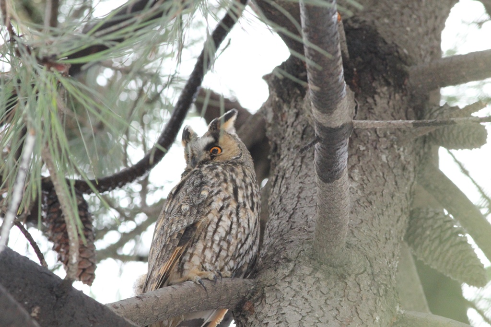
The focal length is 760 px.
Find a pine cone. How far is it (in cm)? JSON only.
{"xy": [62, 234], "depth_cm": 106.6}
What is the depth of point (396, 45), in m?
1.171
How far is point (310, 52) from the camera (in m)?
0.799
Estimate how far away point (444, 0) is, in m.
1.255
